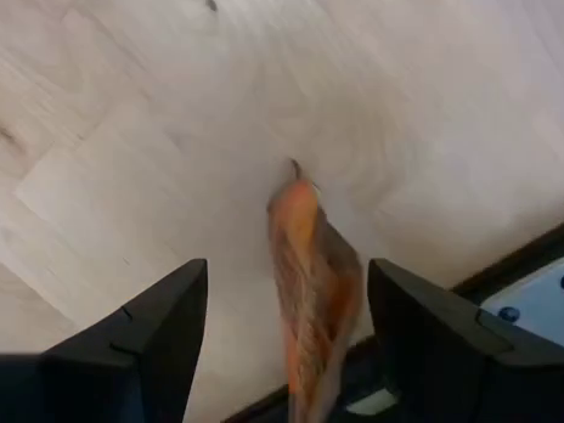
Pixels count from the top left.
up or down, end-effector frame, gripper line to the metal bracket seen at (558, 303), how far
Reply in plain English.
In the wrist view, the vertical jog that puts the tool tip in line with the metal bracket seen at (558, 303) is 0.049m down.
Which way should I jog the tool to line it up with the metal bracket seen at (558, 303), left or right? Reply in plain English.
From the hand's current position, the metal bracket seen at (558, 303) is to the right.
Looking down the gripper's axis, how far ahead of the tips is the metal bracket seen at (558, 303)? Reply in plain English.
Along the tool axis, the metal bracket seen at (558, 303) sits beyond the tool tip by 0.057m.
